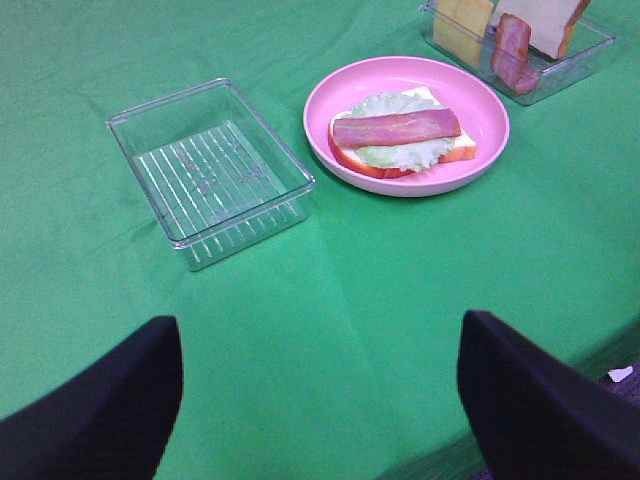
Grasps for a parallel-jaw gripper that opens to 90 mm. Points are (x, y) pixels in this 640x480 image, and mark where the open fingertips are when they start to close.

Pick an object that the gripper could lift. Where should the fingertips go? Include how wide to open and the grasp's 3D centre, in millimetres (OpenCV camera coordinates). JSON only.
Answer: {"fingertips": [[246, 152], [284, 135]], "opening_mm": 45, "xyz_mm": [-54, -76, 510]}

